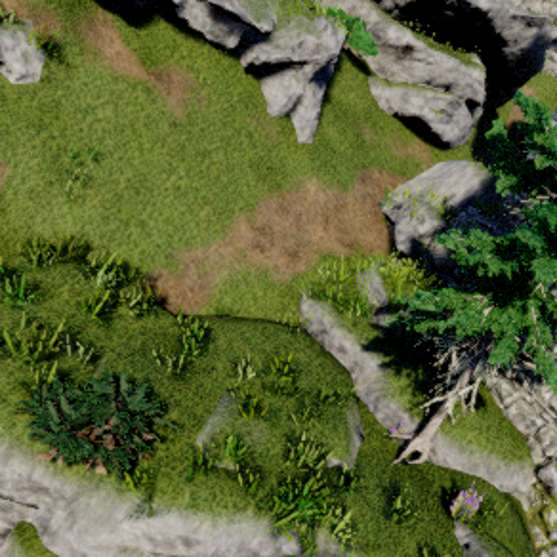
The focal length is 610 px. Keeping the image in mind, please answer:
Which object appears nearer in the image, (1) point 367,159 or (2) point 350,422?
(2) point 350,422

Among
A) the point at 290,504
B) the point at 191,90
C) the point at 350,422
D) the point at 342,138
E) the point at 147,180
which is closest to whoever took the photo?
the point at 290,504

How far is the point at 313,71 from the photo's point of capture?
18628 millimetres

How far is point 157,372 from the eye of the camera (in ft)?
39.6

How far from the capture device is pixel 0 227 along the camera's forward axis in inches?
545

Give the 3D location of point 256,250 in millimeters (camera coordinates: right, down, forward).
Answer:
(-422, -631, 16368)

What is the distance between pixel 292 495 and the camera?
401 inches

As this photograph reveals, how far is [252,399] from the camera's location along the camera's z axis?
1181 centimetres

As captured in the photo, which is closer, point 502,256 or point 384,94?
point 502,256

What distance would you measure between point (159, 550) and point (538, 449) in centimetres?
852

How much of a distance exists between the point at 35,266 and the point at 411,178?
13.0 metres

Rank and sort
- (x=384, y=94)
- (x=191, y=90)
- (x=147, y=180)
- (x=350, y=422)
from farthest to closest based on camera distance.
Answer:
(x=384, y=94) > (x=191, y=90) > (x=147, y=180) > (x=350, y=422)

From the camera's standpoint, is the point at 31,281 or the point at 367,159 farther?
the point at 367,159

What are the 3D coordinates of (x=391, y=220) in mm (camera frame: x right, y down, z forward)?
(3542, -1719, 18586)

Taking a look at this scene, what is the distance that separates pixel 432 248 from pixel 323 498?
895 centimetres

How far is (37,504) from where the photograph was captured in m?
10.2

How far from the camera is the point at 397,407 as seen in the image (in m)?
13.4

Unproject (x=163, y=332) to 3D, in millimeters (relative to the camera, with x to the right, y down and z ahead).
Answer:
(-2290, 1223, 13571)

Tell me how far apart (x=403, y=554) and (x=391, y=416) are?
4009 millimetres

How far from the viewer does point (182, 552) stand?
943 cm

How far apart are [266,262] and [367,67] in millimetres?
10445

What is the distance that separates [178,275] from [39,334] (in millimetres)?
3745

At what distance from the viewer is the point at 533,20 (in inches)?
882
